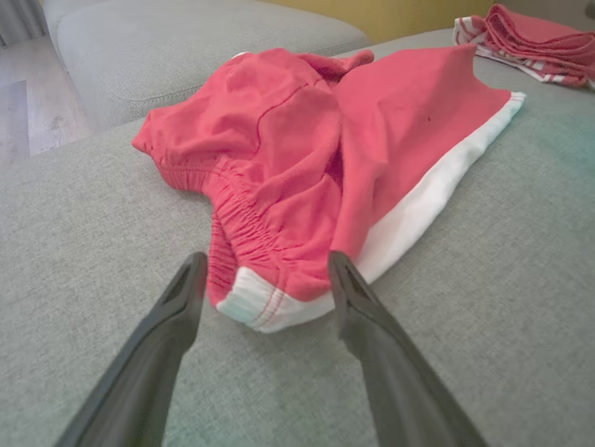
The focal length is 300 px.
| Distance (the surface at (44, 421), the surface at (192, 307)) | 3.5 inches. |
| depth at the surface at (75, 39) | 29.8 inches. |
| sensor-to-surface at (44, 421) distance | 4.0 inches. |
| the surface at (30, 411) distance to camera | 4.0 inches. |
| estimated depth of the surface at (192, 307) | 3.1 inches. |
| more remote of the surface at (69, 247) and the surface at (216, 106) | The surface at (216, 106). |
